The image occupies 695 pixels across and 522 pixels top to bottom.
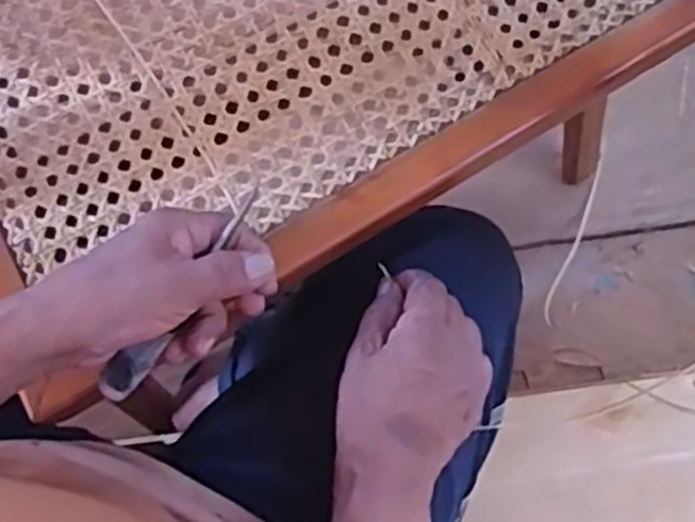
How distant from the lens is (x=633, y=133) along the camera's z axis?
3.204ft

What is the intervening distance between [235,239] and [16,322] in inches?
4.57

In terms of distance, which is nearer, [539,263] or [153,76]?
[153,76]

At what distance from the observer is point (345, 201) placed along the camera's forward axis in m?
0.488

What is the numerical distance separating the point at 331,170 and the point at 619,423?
289 mm

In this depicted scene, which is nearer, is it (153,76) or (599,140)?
(153,76)

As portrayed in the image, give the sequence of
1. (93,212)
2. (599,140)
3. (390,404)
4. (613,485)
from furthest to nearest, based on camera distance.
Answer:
(599,140) > (613,485) > (93,212) > (390,404)

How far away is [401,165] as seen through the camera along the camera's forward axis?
494mm

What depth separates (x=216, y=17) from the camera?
1.672ft

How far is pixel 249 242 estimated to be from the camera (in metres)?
0.447

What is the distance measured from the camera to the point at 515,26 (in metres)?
0.511

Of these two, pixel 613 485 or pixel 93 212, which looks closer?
pixel 93 212

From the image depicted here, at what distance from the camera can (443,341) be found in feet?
1.490

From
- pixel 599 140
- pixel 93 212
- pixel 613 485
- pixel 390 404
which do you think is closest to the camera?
pixel 390 404

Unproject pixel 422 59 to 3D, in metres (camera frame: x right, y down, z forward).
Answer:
(0.048, -0.131, 0.505)

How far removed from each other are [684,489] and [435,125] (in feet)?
1.028

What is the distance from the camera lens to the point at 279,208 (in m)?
0.490

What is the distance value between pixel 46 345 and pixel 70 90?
18.3cm

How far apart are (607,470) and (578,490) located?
2.5 centimetres

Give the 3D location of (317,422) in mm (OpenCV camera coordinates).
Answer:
(-18, 95, 508)

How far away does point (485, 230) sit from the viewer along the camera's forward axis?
0.579 meters

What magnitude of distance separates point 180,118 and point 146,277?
13.5 cm

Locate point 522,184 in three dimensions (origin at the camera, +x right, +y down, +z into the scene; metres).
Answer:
(0.210, -0.094, 0.958)
